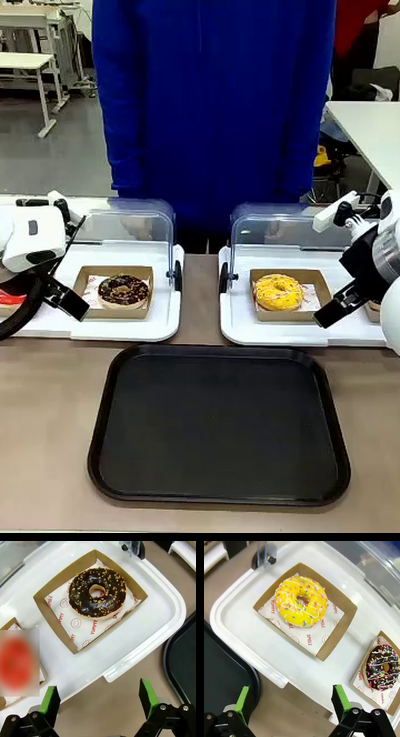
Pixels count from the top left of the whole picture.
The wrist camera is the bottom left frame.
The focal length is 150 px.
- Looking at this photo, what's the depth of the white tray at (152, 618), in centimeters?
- Depth: 23.4 cm.
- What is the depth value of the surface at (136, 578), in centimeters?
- Close to 24.6 cm.
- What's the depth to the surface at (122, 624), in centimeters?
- Around 24.0 cm.
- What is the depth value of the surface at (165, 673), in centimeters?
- Roughly 21.1 cm.
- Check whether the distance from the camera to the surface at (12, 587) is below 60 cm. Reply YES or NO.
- YES.
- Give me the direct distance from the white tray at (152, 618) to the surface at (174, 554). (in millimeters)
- Straight line: 168 mm.
